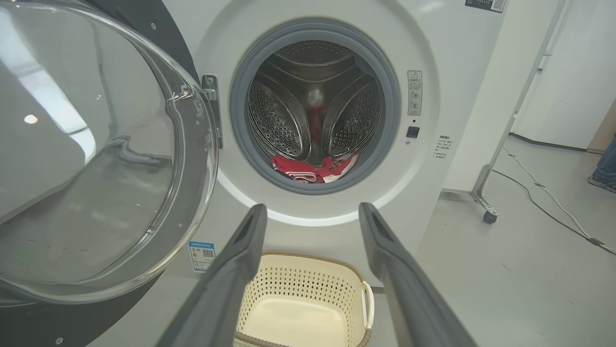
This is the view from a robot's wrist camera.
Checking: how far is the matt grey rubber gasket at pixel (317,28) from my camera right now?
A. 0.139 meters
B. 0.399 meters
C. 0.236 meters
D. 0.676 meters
B
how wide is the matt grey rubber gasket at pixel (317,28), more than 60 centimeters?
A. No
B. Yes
A
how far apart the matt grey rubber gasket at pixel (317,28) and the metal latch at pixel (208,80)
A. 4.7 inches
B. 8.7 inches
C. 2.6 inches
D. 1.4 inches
B
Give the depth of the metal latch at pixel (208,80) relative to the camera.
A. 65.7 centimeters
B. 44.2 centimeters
B
